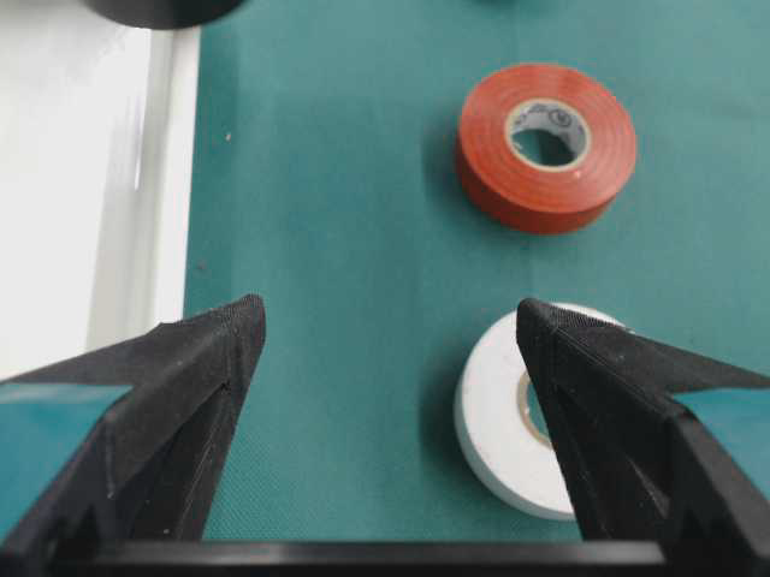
The red roll at 481,155 and the white roll at 486,421: which is further from the camera?
the red roll
What's the grasp width for the red roll at 481,155?
74 millimetres
